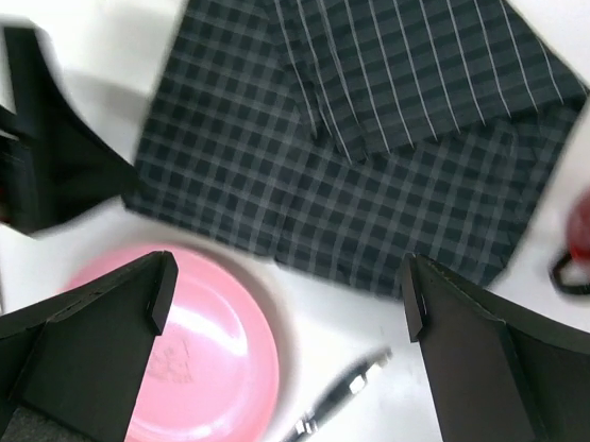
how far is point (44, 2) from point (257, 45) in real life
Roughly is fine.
about 19 cm
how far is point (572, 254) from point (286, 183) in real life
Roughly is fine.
about 22 cm
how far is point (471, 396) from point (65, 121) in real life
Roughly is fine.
about 23 cm
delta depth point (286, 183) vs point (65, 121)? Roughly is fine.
about 10 cm
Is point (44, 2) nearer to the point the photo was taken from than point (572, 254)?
nope
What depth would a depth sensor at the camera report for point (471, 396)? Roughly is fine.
about 9 cm
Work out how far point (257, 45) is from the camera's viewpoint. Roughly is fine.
about 32 cm
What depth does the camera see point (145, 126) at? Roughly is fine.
about 34 cm
